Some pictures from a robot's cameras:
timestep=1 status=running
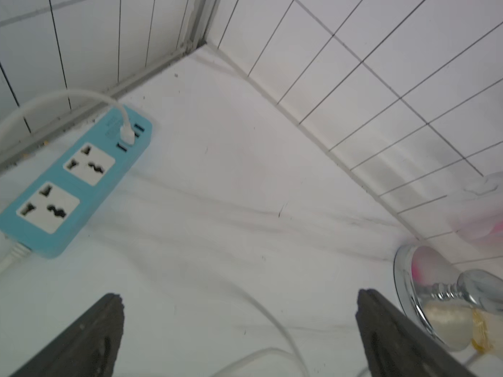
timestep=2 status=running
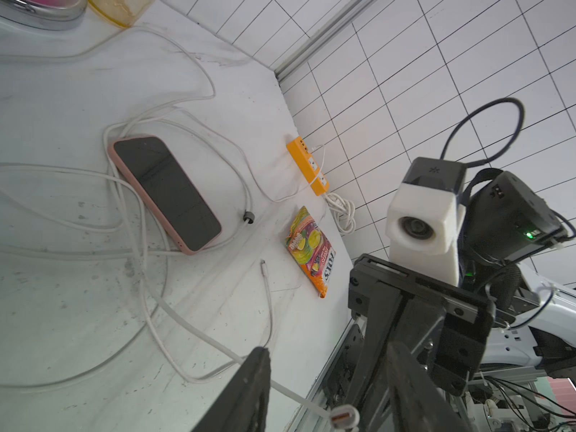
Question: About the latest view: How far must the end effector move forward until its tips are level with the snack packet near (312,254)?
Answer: 36.8 cm along the approach axis.

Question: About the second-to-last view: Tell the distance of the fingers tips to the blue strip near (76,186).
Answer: 20.8 cm in a straight line.

